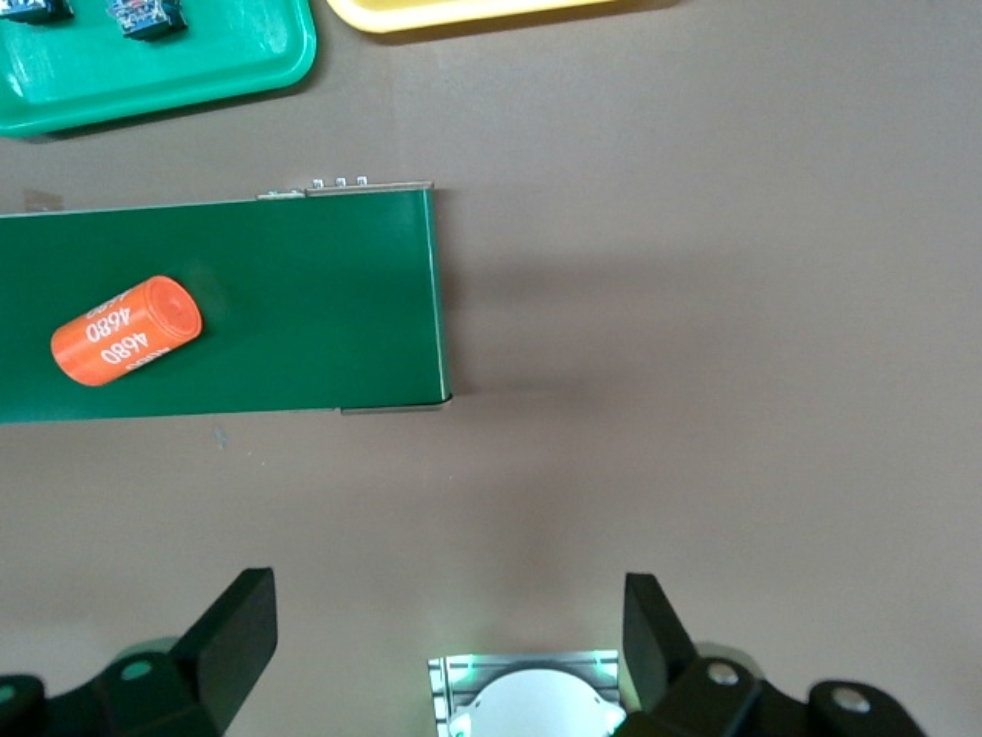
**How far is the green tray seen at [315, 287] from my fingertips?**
Around 29.1 cm to the green tray seen at [315, 287].

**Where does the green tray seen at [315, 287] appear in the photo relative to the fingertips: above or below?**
The green tray seen at [315, 287] appears above the fingertips in the photo.

